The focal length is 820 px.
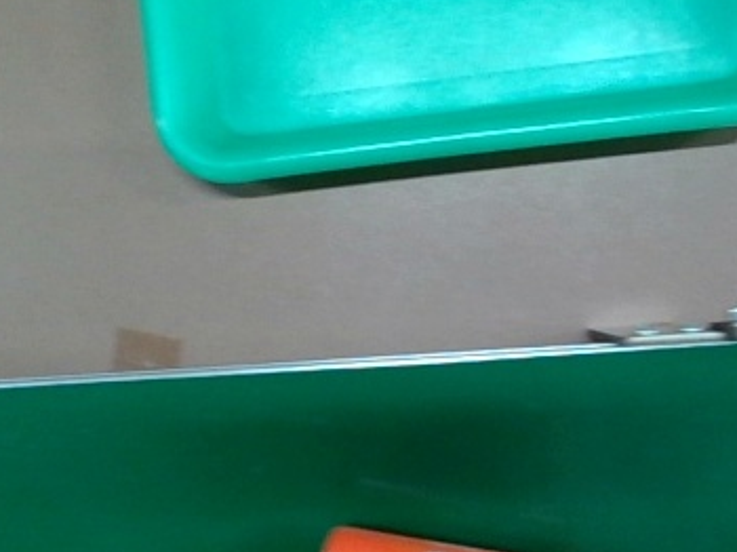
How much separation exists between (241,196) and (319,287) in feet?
0.16

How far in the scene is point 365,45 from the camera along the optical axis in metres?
0.34

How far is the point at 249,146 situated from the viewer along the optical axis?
0.33 metres

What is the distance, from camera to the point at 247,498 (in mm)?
276

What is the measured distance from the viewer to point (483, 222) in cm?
33.5

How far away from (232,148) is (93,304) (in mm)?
94

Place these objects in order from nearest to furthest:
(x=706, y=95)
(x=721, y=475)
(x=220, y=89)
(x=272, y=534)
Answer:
(x=721, y=475)
(x=272, y=534)
(x=706, y=95)
(x=220, y=89)

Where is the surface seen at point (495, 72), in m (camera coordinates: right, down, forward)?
(0.051, -0.081, 0.333)

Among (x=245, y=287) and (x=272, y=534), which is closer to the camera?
(x=272, y=534)

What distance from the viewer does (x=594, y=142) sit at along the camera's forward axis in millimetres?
328

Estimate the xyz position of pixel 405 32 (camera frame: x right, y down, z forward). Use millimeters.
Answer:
(15, -98, 338)

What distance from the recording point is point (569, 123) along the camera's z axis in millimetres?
305

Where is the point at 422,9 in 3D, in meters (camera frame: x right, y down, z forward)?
(0.022, -0.107, 0.337)

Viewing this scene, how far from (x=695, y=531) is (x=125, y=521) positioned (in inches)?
7.64

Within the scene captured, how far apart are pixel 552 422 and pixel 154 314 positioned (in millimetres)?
180

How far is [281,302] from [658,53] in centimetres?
18.2

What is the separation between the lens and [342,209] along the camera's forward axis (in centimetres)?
34.3

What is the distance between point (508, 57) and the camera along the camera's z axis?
33.2 cm

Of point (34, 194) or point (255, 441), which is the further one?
point (34, 194)

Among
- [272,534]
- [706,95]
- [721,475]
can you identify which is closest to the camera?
[721,475]

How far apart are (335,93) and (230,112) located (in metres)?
0.04

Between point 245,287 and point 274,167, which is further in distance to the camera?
point 245,287

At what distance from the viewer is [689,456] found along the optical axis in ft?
0.84
